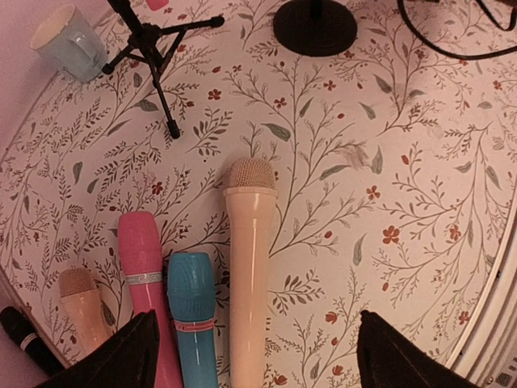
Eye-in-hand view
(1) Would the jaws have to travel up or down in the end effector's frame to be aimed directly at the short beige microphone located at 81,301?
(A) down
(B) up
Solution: A
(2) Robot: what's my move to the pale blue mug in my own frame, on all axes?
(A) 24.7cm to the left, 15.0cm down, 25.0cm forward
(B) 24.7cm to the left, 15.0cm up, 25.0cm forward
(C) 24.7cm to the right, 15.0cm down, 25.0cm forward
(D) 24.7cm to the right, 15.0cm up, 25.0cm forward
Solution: B
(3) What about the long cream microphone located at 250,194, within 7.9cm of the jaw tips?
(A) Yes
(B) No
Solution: B
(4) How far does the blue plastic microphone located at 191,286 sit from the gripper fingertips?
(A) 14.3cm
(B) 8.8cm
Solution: A
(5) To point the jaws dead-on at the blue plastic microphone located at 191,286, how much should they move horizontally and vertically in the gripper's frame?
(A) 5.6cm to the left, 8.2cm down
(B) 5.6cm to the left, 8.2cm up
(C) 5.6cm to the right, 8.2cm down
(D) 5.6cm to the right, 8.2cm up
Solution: A
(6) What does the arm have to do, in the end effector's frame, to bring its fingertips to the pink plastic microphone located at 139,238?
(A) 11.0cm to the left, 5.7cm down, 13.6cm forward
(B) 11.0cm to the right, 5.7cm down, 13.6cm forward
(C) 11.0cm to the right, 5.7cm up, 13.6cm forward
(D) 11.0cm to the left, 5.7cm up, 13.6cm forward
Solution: A
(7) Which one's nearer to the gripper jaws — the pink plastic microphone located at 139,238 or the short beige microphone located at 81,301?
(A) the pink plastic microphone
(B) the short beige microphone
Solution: A
